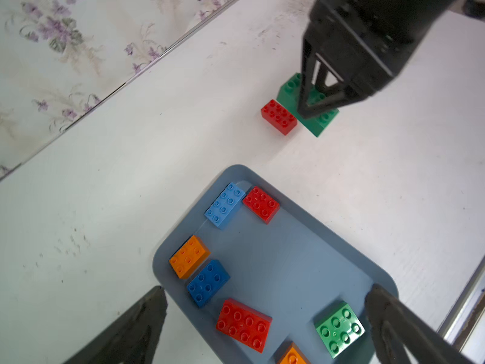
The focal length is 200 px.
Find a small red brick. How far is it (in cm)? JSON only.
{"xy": [261, 204], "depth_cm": 31.0}
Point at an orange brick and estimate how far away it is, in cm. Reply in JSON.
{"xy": [189, 256], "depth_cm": 29.2}
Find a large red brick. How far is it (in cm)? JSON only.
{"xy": [243, 324], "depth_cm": 25.3}
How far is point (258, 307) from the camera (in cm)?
27.6
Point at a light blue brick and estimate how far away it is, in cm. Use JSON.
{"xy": [224, 204], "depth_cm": 31.7}
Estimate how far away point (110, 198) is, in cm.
37.5
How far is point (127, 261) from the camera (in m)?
0.325
